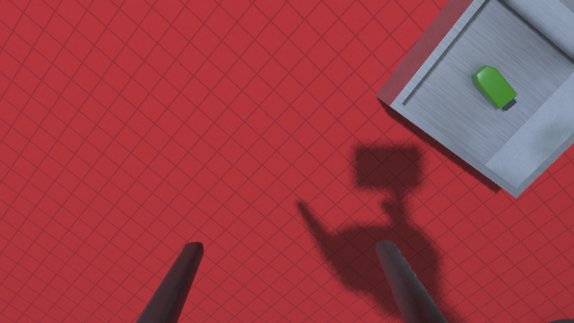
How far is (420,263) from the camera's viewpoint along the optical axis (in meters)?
0.356

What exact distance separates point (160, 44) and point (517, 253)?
0.408 meters

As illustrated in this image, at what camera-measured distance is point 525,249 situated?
345mm

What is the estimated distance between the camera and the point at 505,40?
0.913ft

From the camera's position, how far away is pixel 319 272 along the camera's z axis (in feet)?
1.202

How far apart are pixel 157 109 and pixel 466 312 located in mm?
397

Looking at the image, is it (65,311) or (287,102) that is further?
(65,311)

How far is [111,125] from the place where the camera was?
32.3 cm

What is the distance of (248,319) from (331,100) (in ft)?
0.897

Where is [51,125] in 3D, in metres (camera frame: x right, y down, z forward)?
(-0.231, -0.036, 0.326)

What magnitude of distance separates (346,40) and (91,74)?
9.28 inches

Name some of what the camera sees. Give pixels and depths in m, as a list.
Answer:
- plug [494,87]: 0.280 m
- bin [523,61]: 0.283 m

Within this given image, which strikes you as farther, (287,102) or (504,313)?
(504,313)

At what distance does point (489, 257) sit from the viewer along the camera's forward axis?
1.147 feet

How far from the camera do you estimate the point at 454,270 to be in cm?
35.7

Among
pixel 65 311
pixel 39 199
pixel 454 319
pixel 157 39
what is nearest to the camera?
pixel 157 39

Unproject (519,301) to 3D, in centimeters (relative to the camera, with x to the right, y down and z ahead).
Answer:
(25.6, 15.3, 36.5)

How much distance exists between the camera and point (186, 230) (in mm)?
358
